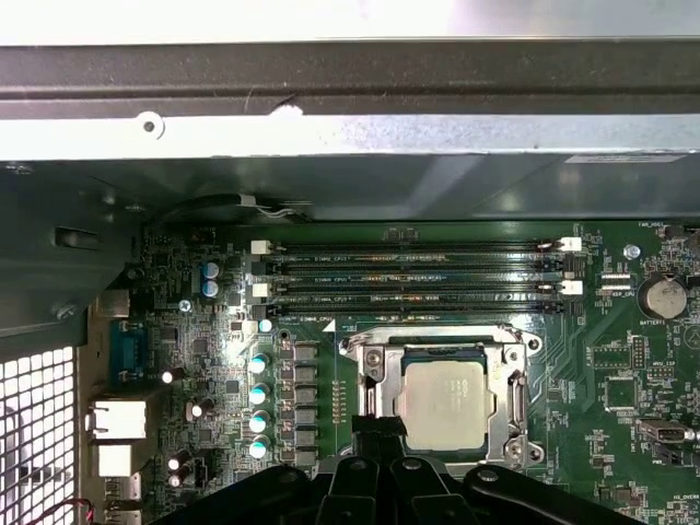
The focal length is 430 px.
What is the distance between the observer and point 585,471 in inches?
8.58

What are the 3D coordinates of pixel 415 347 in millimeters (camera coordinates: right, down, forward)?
(32, 39, 215)

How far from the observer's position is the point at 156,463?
0.708ft

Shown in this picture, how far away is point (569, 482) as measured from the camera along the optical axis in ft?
0.715

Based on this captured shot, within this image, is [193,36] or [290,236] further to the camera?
[290,236]

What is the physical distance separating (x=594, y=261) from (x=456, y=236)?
0.073 meters

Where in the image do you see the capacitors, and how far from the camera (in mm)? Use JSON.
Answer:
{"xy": [257, 398], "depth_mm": 210}

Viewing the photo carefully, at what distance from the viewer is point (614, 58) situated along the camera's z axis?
0.070 m

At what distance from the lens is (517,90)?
71 millimetres

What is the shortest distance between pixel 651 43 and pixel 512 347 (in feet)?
0.542

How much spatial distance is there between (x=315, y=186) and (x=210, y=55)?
0.287 ft

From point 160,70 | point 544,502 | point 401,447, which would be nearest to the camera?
point 160,70

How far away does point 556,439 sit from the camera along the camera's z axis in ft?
0.716

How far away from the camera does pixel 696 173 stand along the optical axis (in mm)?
133

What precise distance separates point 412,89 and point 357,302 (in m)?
0.155

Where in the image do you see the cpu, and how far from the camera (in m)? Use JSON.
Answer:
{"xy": [443, 404], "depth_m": 0.210}

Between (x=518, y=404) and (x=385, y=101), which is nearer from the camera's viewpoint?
(x=385, y=101)

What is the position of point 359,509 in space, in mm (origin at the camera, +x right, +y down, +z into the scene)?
(2, 50, 90)

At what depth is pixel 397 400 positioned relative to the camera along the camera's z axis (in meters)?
0.211
